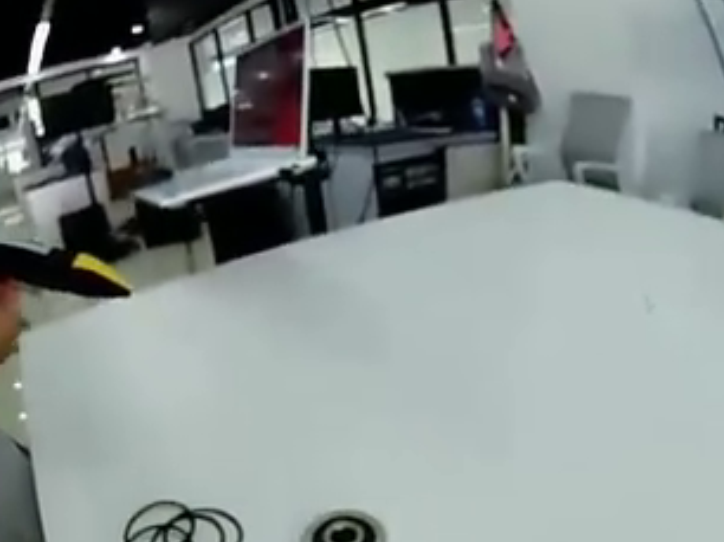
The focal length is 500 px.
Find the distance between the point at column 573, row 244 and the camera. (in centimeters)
68cm
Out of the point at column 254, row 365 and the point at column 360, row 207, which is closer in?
the point at column 254, row 365
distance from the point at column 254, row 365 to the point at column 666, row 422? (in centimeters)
34cm
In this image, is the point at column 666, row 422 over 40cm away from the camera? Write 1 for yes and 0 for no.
0
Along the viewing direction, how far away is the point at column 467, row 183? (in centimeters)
240cm
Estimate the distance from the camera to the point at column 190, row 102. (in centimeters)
486cm
